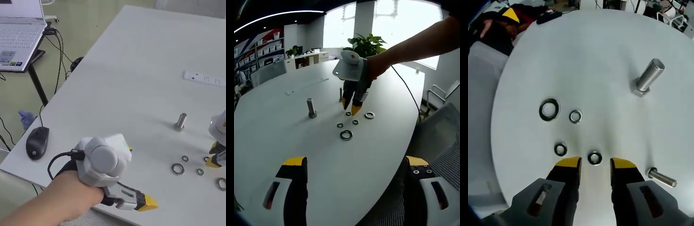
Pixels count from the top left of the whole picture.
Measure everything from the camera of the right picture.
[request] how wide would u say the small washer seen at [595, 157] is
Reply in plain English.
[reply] For the small washer seen at [595, 157], the width is 1.9 cm.
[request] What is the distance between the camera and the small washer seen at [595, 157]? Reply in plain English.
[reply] The small washer seen at [595, 157] has a depth from the camera of 12.4 cm.
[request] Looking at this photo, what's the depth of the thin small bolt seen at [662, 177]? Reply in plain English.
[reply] The distance from the camera to the thin small bolt seen at [662, 177] is 8.2 cm.
